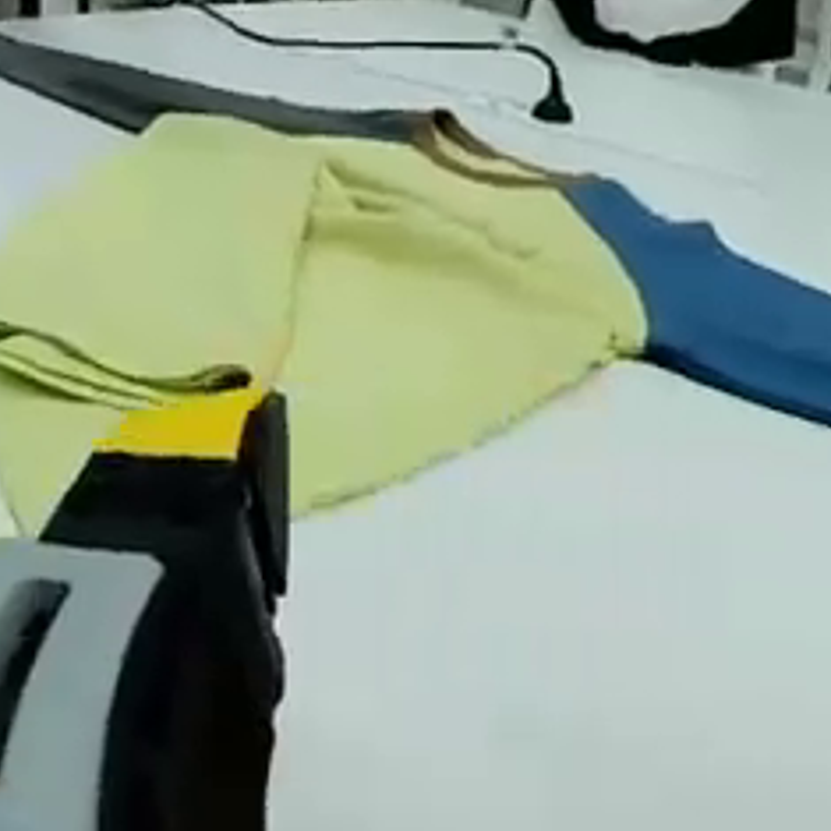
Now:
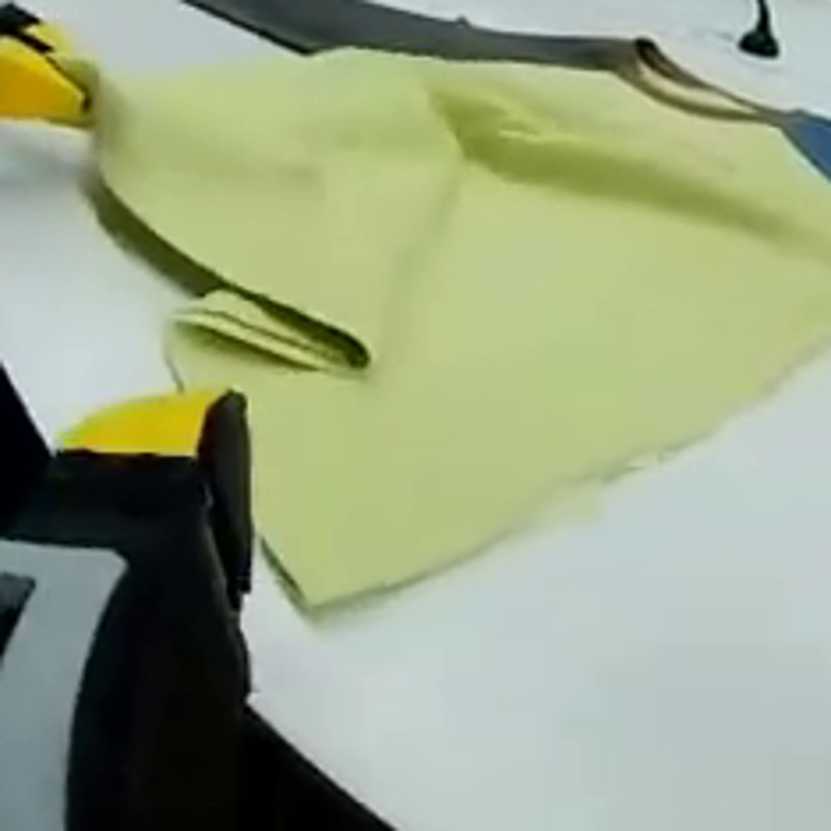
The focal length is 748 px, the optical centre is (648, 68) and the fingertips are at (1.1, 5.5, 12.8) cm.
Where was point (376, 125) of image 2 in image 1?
[196, 199]
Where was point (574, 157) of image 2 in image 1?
[368, 224]
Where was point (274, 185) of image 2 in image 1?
[101, 257]
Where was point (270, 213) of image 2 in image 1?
[97, 283]
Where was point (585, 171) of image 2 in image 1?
[375, 237]
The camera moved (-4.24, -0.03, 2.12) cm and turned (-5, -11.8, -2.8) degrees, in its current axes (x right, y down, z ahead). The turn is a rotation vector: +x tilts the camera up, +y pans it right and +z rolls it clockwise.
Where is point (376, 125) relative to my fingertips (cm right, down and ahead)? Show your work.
Same point in image 1: (196, 199)
Lens distortion: too large to triangulate
Estimated depth ≈ 31.7 cm
Right of the camera ≈ -12.1 cm
Down from the camera ≈ 2.5 cm
From the fingertips = (right, down, depth) − fingertips = (-12.1, 2.5, 31.7) − (1.1, 5.5, 12.8) = (-13.2, -3.0, 18.9) cm
Between the fingers? no
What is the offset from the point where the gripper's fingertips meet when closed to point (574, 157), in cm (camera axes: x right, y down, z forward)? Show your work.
Same point in image 1: (368, 224)
Lens distortion: too large to triangulate
Estimated depth ≈ 34.5 cm
Right of the camera = (x − centre x) × depth / focal length = (574 − 648) × 34.5 / 748 = -3.4 cm
Down from the camera = (y − centre y) × depth / focal length = (157 − 68) × 34.5 / 748 = 4.1 cm
From the fingertips = (right, down, depth) − fingertips = (-3.4, 4.1, 34.5) − (1.1, 5.5, 12.8) = (-4.5, -1.4, 21.7) cm
Between the fingers? no
